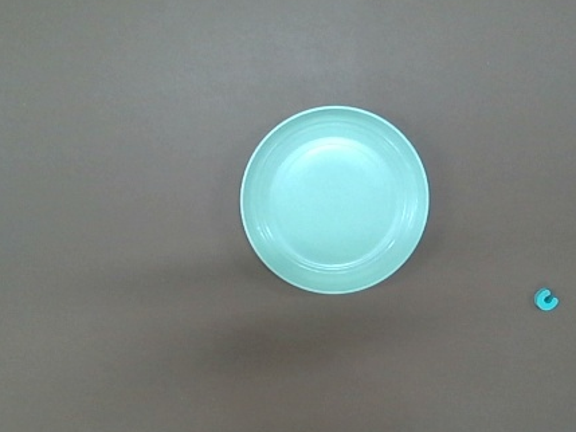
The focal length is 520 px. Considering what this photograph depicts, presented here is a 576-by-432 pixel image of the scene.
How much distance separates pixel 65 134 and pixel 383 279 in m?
0.378

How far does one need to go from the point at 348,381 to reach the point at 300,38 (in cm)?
38.4

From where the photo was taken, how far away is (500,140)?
564mm

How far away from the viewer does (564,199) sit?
571mm

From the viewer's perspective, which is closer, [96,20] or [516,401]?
[96,20]

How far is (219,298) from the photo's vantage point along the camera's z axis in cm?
58.4

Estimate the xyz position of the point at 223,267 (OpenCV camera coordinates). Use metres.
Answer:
(-0.071, 0.058, 0.580)

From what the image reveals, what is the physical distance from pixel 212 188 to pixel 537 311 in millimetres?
396

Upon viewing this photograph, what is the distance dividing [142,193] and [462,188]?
34.8 centimetres

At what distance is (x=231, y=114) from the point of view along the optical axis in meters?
0.561

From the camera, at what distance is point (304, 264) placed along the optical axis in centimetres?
56.7

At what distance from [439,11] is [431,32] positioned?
2.2 cm

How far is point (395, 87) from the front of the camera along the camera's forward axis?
1.831ft

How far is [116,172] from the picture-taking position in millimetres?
568

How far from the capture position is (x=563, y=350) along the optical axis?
1.937 feet

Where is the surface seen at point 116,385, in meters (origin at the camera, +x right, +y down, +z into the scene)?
(-0.200, 0.198, 0.595)

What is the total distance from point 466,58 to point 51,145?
17.64 inches

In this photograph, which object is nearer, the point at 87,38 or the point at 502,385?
the point at 87,38

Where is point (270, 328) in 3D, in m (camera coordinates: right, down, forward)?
(-0.020, 0.128, 0.587)

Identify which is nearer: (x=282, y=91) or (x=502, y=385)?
(x=282, y=91)

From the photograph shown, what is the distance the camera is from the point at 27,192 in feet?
1.872
